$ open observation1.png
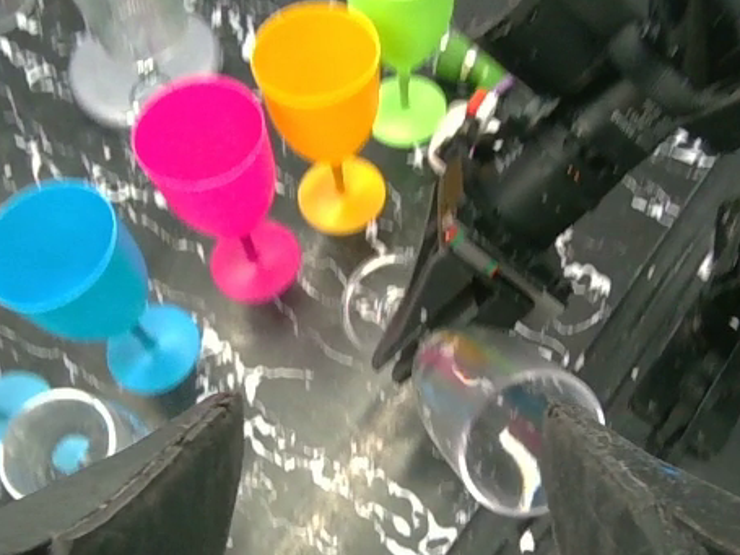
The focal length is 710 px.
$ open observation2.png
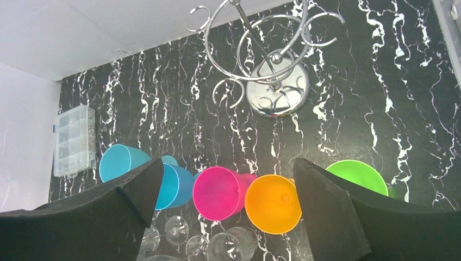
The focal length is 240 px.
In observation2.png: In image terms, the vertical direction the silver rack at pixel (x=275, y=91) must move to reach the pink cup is down.
